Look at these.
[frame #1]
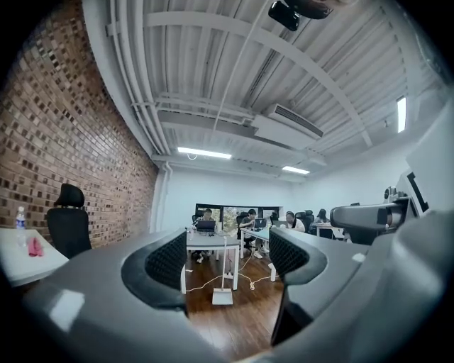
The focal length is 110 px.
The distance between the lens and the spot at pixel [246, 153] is 332 centimetres.
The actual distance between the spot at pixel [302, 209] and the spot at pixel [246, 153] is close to 330 centimetres.
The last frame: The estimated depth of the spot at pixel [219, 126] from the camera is 195 centimetres.
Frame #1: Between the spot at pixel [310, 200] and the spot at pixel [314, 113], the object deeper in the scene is the spot at pixel [310, 200].
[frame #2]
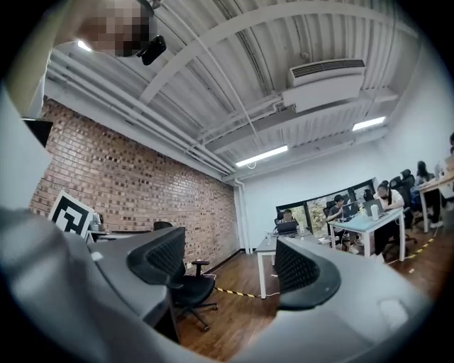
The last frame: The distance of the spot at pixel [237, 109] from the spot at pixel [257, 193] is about 261 centimetres.
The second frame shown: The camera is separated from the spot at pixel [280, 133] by 232 centimetres.
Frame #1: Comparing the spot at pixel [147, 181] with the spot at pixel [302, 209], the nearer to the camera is the spot at pixel [147, 181].
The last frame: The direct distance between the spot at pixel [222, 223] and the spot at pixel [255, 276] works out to 150 centimetres.
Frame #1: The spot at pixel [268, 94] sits 139 centimetres from the camera.
